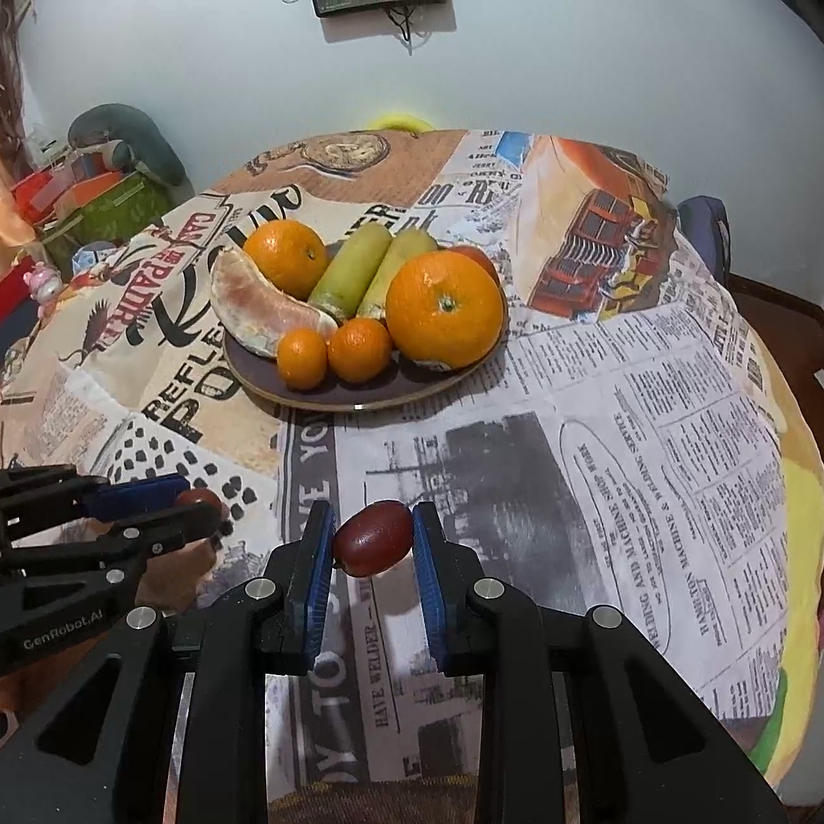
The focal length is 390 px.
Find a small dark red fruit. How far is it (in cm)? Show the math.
Location: (374, 539)
Opposite edges: (355, 514), (392, 566)
Size in the image = √((392 − 355)² + (566 − 514)²) = 64 px
Actual size ≈ 1.9 cm
Distance from the camera = focal length × actual size / size in the image = 390 × 1.9 / 64 = 11.6 cm
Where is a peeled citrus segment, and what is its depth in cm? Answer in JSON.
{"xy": [255, 313], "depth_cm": 24.0}
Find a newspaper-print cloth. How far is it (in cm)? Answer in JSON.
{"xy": [607, 461], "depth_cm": 17.5}
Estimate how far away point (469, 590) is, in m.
0.075
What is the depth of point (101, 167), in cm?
100.8
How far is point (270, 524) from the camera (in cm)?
17.8
